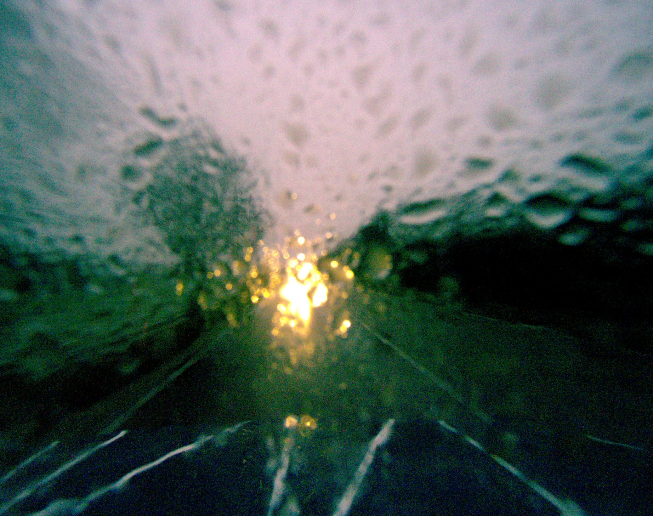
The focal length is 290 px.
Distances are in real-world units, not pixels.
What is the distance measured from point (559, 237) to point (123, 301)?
171 ft

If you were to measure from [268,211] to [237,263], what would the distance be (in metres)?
8.37

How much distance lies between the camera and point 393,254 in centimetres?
3156

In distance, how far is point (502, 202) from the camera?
19.6 meters

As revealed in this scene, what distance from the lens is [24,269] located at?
16.9 feet

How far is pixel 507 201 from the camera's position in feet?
65.4

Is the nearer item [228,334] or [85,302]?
[228,334]

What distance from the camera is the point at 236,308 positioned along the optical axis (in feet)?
44.4

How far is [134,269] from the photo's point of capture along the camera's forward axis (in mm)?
5067

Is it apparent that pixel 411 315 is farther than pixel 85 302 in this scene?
No

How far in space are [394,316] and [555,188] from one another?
15.8 m

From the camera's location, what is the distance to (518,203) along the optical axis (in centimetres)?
2095

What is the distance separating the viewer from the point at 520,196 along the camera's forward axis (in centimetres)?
2042

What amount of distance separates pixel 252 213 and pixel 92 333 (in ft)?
72.6

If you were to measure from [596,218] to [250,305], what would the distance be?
50.4ft

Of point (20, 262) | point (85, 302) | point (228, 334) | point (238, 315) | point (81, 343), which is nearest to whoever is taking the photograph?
point (20, 262)

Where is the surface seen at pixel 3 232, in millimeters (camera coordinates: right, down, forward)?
(-6141, -489, 4823)

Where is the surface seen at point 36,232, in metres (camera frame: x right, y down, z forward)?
(-7.56, -0.67, 6.71)

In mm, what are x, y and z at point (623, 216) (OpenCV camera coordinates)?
(11726, -1610, 13022)

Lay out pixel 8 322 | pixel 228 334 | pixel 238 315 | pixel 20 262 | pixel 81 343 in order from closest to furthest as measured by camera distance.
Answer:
1. pixel 20 262
2. pixel 228 334
3. pixel 238 315
4. pixel 81 343
5. pixel 8 322

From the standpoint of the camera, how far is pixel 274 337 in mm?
7289

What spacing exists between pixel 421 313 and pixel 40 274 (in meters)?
11.6
